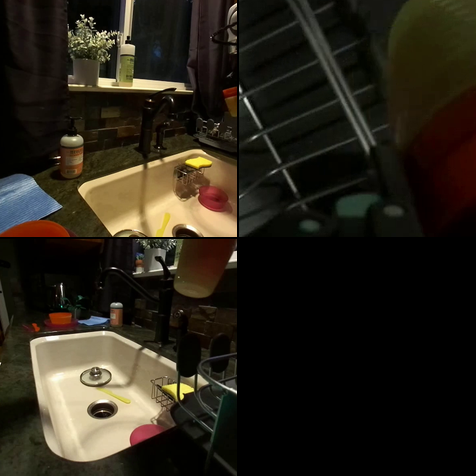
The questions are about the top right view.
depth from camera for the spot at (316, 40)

0.354 metres

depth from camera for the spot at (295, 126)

0.442 metres

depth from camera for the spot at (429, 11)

0.206 metres

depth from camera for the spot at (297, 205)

0.458 metres

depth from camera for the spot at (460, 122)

0.150 metres

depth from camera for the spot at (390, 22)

0.412 metres

